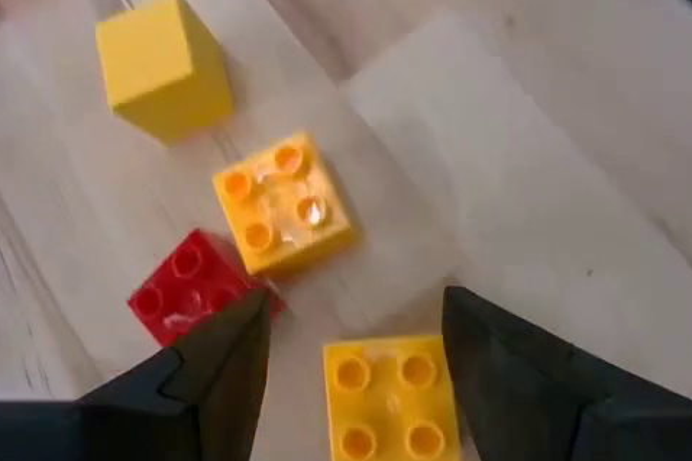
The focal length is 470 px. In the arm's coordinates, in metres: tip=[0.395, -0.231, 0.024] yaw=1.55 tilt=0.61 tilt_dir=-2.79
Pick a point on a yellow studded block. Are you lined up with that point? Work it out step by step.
Yellow studded block: pixel (390, 403)
Where the gripper would land if lowered vertically: (379, 315)
Error right in the image ≈ 0.005 m
Error up in the image ≈ -0.022 m
Image right, in the arm's axes = (cos(yaw), sin(yaw)) = (cos(1.55), sin(1.55)) = (0.021, 1.000)
Image up, in the arm's axes = (-sin(yaw), cos(yaw)) = (-1.000, 0.021)
Move = error right × image right + error up × image up = 0.005 × (0.021, 1.000) + (-0.022) × (-1.000, 0.021) = (0.022, 0.005) m
Target = tip + move = (0.395, -0.231) + (0.022, 0.005) = (0.417, -0.226) m
Distance to move = √(0.022² + 0.005²) = 0.023 m
Lined up (within 0.02 m)? 0.023 ≥ 0.02, so no
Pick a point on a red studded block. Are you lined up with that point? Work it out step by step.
Red studded block: pixel (188, 290)
Where the gripper would land if lowered vertically: (379, 315)
Error right in the image ≈ -0.050 m
Error up in the image ≈ 0.006 m
Image right, in the arm's axes = (cos(yaw), sin(yaw)) = (cos(1.55), sin(1.55)) = (0.021, 1.000)
Image up, in the arm's axes = (-sin(yaw), cos(yaw)) = (-1.000, 0.021)
Move = error right × image right + error up × image up = -0.050 × (0.021, 1.000) + 0.006 × (-1.000, 0.021) = (-0.007, -0.050) m
Target = tip + move = (0.395, -0.231) + (-0.007, -0.050) = (0.388, -0.281) m
Distance to move = √((-0.007)² + (-0.050)²) = 0.050 m
Lined up (within 0.02 m)? 0.050 ≥ 0.02, so no
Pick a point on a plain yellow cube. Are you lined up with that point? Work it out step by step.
Plain yellow cube: pixel (162, 63)
Where the gripper would land if lowered vertically: (379, 315)
Error right in the image ≈ -0.058 m
Error up in the image ≈ 0.072 m
Image right, in the arm's axes = (cos(yaw), sin(yaw)) = (cos(1.55), sin(1.55)) = (0.021, 1.000)
Image up, in the arm's axes = (-sin(yaw), cos(yaw)) = (-1.000, 0.021)
Move = error right × image right + error up × image up = -0.058 × (0.021, 1.000) + 0.072 × (-1.000, 0.021) = (-0.073, -0.056) m
Target = tip + move = (0.395, -0.231) + (-0.073, -0.056) = (0.322, -0.287) m
Distance to move = √((-0.073)² + (-0.056)²) = 0.092 m
Lined up (within 0.02 m)? 0.092 ≥ 0.02, so no
